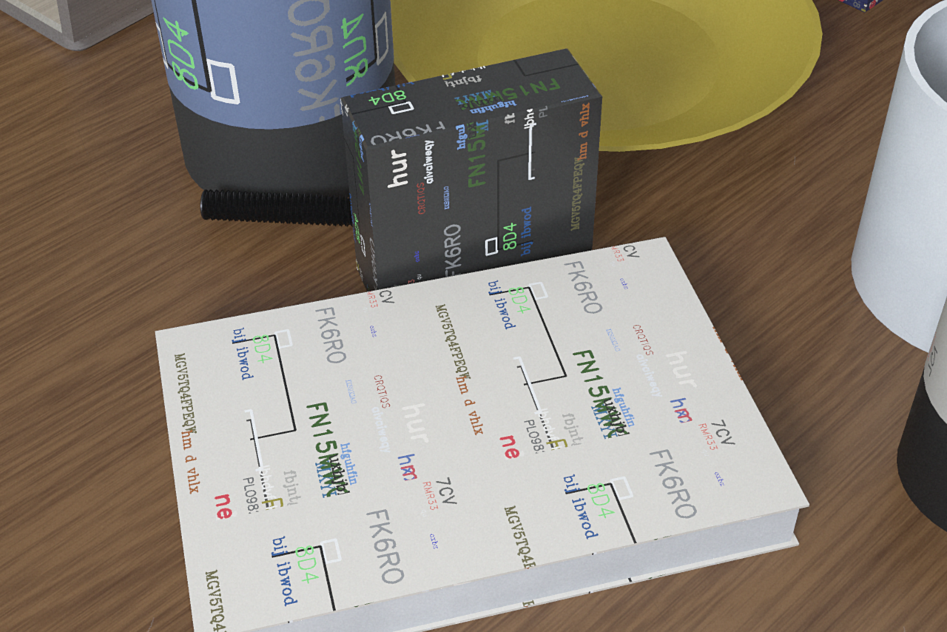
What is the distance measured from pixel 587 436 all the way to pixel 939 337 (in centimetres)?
10.8

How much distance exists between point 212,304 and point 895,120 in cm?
24.4

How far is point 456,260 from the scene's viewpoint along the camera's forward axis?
47.8 cm

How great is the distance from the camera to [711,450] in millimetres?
417

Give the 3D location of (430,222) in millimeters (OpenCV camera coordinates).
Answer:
(-14, -32, 462)

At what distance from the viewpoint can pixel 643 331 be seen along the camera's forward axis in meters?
0.45

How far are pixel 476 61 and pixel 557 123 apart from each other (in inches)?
5.98

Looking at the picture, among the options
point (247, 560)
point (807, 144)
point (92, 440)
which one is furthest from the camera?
point (807, 144)

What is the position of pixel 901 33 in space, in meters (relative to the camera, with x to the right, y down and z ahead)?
(0.191, -0.126, 0.612)

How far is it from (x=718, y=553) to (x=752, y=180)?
183 mm

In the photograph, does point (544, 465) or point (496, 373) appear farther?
point (496, 373)

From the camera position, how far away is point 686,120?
0.56 m

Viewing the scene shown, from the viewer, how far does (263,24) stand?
47.1 cm

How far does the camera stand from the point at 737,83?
57.2 cm

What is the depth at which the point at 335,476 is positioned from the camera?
16.21 inches

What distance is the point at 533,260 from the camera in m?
0.49

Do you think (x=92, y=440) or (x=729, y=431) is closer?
(x=729, y=431)
